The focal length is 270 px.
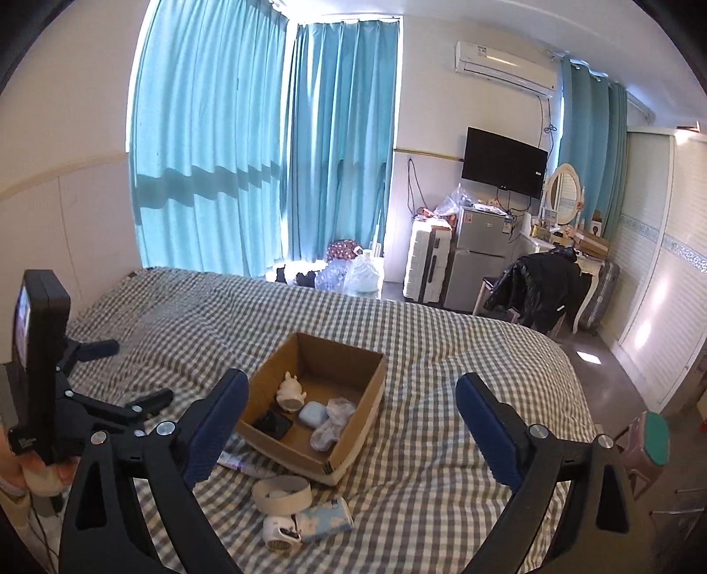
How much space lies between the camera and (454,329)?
2.255 ft

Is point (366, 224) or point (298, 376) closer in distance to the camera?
point (298, 376)

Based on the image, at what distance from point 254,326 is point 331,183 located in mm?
1901

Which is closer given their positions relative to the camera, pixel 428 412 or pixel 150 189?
pixel 428 412

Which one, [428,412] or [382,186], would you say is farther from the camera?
[382,186]

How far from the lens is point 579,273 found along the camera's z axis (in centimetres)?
102.0

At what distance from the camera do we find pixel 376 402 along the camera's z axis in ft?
1.395

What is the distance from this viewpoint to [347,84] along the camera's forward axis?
179.0 cm

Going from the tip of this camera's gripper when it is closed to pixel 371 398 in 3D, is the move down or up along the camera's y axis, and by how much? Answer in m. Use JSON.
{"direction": "down", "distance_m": 0.120}

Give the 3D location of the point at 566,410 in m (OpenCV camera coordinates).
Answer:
(0.475, 0.254, 0.429)

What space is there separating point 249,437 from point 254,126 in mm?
1915

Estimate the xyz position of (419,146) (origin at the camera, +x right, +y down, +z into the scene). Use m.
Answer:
(0.527, -1.194, 1.894)

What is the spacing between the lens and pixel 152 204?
3.049 feet

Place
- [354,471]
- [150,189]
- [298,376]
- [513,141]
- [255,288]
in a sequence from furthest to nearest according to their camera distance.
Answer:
[513,141] → [150,189] → [255,288] → [298,376] → [354,471]

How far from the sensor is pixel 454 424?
16.31 inches

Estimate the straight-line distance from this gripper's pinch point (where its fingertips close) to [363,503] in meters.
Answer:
0.306

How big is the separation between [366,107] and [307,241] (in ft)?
4.432

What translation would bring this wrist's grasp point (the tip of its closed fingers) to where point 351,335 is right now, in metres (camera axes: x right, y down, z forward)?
(-0.004, 0.055, 0.516)

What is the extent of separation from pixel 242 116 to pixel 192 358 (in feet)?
5.231

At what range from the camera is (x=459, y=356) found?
614mm

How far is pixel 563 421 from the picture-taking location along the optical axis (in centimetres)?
40.2

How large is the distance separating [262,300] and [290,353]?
288mm

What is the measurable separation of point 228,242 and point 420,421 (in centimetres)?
153.9

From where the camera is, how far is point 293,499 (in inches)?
10.72

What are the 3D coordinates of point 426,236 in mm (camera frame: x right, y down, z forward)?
(501, -412, 1803)

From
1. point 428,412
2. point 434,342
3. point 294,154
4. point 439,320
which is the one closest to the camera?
point 428,412

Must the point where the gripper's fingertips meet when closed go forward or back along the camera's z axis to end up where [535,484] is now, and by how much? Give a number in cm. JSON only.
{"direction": "back", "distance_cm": 7.8}
